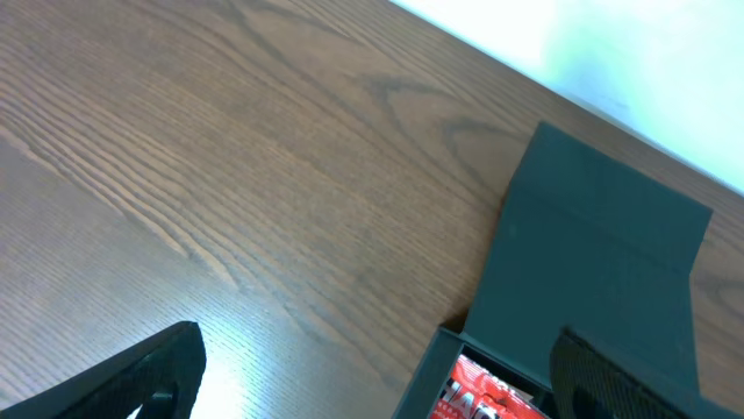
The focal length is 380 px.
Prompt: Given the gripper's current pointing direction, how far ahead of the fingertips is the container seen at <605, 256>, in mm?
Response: About 238mm.

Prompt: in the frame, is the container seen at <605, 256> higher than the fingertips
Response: Yes.

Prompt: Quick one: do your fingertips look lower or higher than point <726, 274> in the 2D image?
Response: The fingertips are lower in the 2D image.

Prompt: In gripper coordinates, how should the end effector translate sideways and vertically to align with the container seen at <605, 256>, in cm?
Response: It's 22.4cm right and 12.9cm down in the gripper's frame.

